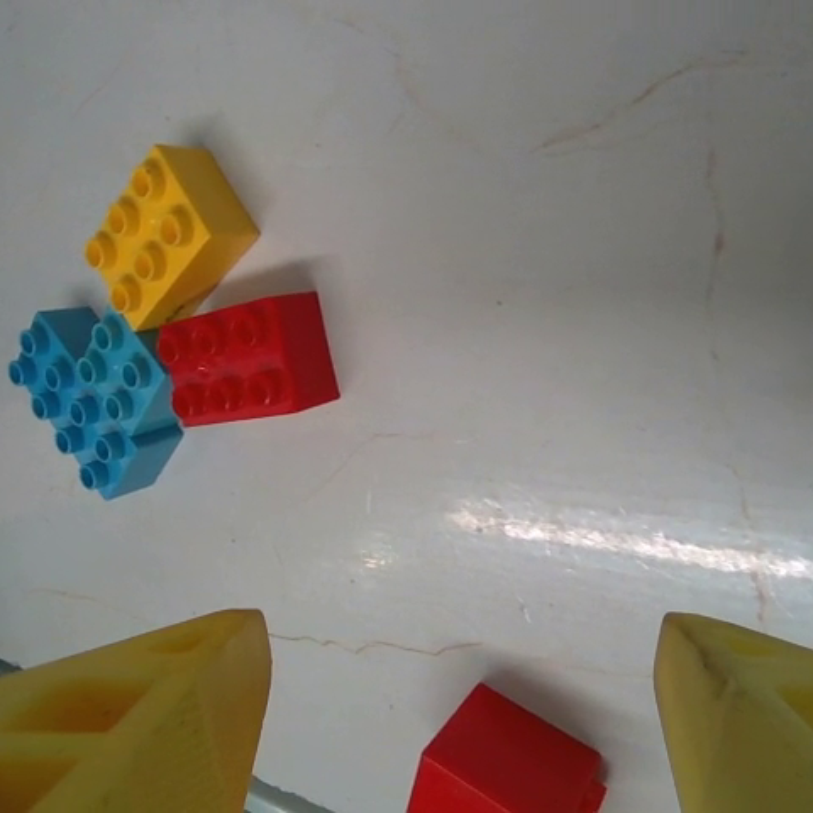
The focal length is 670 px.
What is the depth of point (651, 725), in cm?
16.7
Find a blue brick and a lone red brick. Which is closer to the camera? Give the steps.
Blue brick: pixel (95, 398), depth ≈ 22.4 cm
Lone red brick: pixel (508, 771), depth ≈ 16.6 cm
Depths: 16.6 < 22.4
Closer: lone red brick
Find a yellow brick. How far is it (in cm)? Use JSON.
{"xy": [171, 232], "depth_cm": 18.5}
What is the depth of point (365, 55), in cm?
16.6
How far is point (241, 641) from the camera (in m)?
0.084
